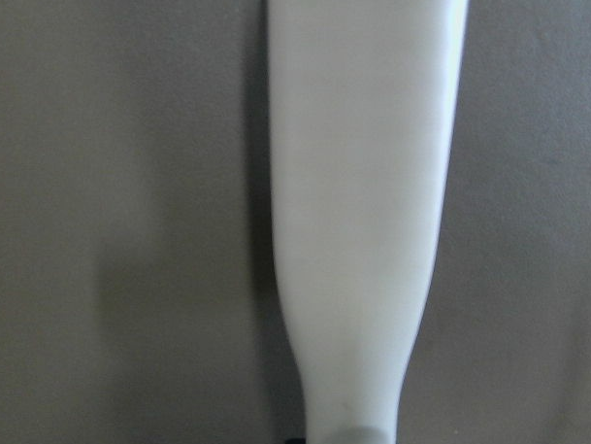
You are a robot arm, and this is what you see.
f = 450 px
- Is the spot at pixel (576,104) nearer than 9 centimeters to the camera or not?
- No
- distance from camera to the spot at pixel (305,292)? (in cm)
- Around 12.5 centimeters
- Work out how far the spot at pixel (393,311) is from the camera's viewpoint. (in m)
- Around 0.123 meters
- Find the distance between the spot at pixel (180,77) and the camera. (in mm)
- Around 149 millimeters
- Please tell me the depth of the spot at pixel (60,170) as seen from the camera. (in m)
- Around 0.151 meters
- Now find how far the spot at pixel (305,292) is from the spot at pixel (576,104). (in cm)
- Around 12.3 centimeters
